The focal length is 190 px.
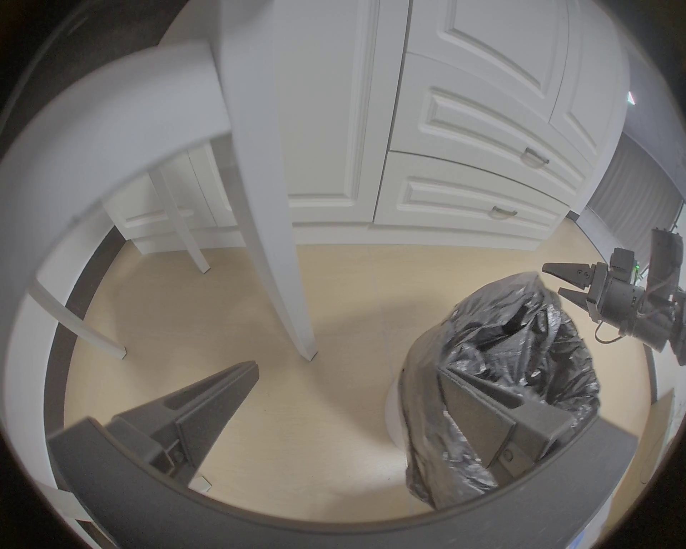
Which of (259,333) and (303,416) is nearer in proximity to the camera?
(303,416)

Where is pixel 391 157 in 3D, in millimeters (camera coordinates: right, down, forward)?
(97, -234, 323)

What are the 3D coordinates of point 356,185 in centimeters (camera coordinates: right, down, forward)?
(2.8, -19.2, 37.4)

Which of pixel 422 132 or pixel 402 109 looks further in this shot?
pixel 422 132

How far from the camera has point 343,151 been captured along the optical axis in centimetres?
31.2

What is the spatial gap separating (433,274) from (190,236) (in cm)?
62.5

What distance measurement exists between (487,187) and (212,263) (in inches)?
30.09

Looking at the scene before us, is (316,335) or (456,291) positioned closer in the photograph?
(316,335)

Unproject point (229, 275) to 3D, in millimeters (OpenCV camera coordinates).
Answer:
(-296, 1, 437)

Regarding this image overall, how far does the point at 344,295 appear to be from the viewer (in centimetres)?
42.3

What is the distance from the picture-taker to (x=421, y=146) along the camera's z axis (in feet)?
0.996

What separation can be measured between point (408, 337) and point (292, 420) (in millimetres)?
274

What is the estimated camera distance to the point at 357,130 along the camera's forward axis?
282mm

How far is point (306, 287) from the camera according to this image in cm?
43.0

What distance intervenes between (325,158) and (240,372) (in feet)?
1.205

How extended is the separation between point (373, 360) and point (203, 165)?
52.3 centimetres

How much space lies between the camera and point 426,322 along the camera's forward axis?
0.388 meters

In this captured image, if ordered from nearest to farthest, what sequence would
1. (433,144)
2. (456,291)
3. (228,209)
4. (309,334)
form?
(309,334), (433,144), (228,209), (456,291)

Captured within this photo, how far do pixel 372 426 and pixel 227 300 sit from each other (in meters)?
0.403

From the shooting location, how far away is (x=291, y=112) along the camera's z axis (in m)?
0.246

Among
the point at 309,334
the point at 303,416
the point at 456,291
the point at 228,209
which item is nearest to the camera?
the point at 309,334

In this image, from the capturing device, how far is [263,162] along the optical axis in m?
0.073

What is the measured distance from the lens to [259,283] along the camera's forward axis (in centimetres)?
42.8
